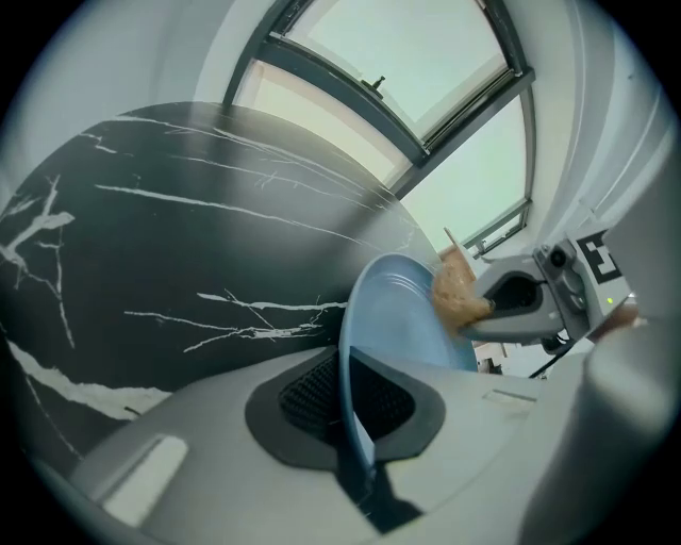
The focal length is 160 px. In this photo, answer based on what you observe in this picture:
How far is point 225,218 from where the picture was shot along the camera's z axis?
0.112 m

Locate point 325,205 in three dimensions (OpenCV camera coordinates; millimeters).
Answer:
(-20, -86, 207)

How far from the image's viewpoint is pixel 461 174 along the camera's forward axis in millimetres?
865

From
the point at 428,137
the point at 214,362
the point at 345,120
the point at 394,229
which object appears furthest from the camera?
the point at 428,137

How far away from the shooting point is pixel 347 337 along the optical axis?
0.333 ft

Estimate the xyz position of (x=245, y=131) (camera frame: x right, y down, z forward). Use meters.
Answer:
(-0.157, -0.230, 0.195)

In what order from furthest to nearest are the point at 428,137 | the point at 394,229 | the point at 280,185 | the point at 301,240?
1. the point at 428,137
2. the point at 394,229
3. the point at 280,185
4. the point at 301,240

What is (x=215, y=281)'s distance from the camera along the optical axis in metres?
0.088

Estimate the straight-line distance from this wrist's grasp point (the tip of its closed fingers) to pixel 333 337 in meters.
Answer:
0.016

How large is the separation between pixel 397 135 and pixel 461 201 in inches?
36.55

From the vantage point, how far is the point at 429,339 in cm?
17.6

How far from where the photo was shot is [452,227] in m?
1.433

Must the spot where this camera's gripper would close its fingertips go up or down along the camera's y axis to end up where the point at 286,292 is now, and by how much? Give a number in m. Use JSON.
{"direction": "up", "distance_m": 0.036}

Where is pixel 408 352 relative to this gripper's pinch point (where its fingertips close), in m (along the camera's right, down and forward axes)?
(0.064, 0.035, 0.042)

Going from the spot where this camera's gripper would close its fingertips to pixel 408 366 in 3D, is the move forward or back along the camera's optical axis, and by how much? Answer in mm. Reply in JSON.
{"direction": "back", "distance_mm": 36}

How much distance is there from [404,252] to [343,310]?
0.658ft

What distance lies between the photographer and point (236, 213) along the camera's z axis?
0.399 feet

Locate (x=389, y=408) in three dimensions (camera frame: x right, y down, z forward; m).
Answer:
(0.025, 0.070, 0.064)

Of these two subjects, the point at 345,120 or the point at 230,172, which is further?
the point at 345,120

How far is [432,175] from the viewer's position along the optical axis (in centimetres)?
84.6

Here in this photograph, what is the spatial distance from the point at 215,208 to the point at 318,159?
255mm

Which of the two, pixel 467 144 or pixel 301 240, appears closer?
pixel 301 240

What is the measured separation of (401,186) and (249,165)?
0.867 m

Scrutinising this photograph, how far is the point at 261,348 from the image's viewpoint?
3.40 inches

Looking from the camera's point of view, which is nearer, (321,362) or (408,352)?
(321,362)

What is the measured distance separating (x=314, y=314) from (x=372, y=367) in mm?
59

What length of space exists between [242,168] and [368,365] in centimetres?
22.5
